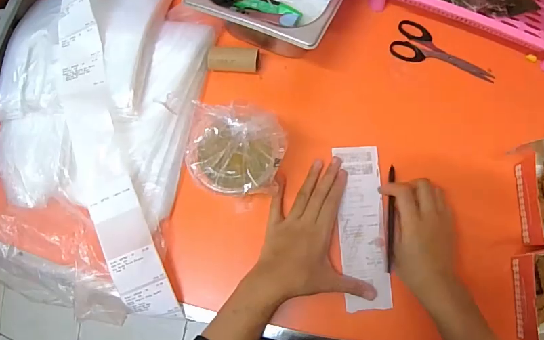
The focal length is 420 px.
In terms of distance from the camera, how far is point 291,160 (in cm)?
50.2

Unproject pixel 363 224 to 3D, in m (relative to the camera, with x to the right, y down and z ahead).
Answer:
(0.106, 0.063, 0.476)

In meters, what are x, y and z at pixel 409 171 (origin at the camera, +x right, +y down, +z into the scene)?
(0.164, 0.001, 0.483)

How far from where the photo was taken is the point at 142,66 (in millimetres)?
494

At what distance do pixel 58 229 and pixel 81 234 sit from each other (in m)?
0.05

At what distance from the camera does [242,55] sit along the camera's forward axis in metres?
0.51

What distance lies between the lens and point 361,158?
49.5cm

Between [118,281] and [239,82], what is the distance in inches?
11.09

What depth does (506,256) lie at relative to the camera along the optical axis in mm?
452

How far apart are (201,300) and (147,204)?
0.421ft

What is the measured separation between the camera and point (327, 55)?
530mm

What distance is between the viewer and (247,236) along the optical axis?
1.579 feet

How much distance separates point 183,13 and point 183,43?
0.06 metres

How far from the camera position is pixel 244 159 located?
379 mm

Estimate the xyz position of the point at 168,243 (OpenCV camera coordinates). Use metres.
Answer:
(-0.126, 0.085, 0.486)

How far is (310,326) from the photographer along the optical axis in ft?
1.49
